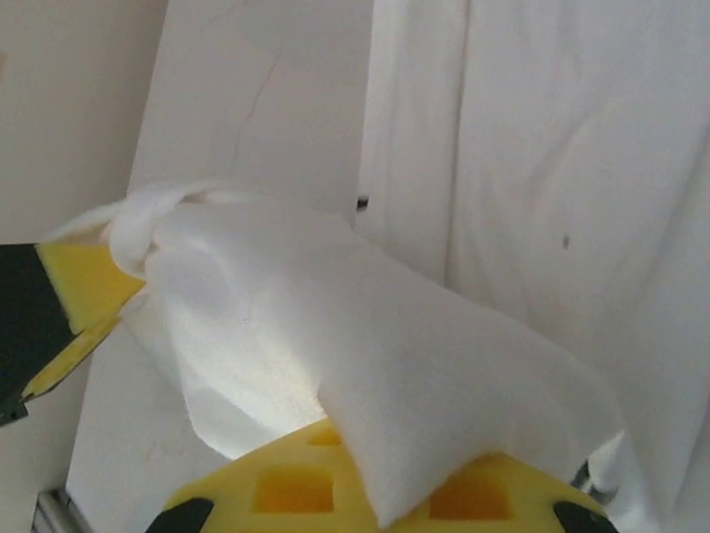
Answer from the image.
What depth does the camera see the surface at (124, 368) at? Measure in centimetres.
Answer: The camera is 52.9 cm from the surface at (124, 368).
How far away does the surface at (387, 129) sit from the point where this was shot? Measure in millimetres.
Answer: The depth is 324 mm.
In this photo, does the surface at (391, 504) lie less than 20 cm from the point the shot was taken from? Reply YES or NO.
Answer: YES
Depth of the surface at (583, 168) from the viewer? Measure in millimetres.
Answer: 242 mm from the camera.
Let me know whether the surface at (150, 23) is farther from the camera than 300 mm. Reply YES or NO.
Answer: YES
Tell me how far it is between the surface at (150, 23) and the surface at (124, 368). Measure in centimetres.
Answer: Approximately 37.7 cm.
